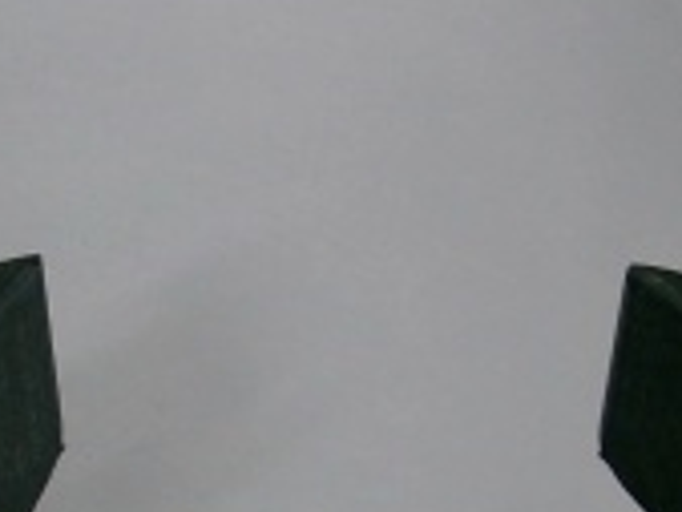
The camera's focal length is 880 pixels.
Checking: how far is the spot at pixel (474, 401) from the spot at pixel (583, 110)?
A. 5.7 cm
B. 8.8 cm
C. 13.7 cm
C. 13.7 cm
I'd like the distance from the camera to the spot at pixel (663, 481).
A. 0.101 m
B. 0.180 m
A. 0.101 m
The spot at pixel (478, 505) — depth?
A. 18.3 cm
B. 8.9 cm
A. 18.3 cm
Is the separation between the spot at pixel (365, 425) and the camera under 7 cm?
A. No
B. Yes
A. No
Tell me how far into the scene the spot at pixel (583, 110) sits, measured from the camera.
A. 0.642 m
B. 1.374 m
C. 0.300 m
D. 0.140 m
C. 0.300 m
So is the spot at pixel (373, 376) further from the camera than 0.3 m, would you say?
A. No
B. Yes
A. No
